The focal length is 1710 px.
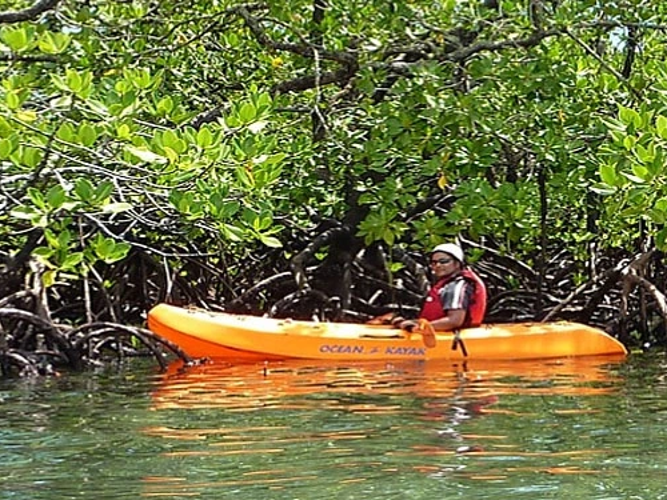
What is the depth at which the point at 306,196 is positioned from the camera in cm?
1110

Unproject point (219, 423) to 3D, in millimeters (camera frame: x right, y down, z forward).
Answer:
(-462, 703, 6961)

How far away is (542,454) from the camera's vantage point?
5726 mm

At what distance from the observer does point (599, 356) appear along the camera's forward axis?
10.5 m

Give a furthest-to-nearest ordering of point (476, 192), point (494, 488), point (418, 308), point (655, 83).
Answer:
point (418, 308) → point (476, 192) → point (655, 83) → point (494, 488)

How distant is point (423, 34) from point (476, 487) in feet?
18.3

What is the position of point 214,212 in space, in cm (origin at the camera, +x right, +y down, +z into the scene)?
(-47, -15, 682)

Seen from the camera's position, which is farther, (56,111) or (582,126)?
(582,126)

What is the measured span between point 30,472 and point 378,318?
625 cm

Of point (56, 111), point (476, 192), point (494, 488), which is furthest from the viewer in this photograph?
point (476, 192)

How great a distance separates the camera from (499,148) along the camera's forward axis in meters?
10.2

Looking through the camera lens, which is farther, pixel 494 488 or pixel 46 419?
pixel 46 419

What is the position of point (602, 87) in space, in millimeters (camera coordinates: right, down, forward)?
(1521, -922, 9617)

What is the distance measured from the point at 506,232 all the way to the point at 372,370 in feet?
5.73

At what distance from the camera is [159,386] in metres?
8.99

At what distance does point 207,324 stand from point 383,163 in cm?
148

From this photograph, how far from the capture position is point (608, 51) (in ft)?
35.6

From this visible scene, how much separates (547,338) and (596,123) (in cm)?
149

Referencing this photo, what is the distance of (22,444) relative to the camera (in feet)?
20.7

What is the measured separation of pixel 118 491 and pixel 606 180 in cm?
279

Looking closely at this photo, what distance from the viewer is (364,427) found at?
6.68 m

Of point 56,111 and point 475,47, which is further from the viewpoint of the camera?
point 475,47

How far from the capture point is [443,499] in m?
4.75
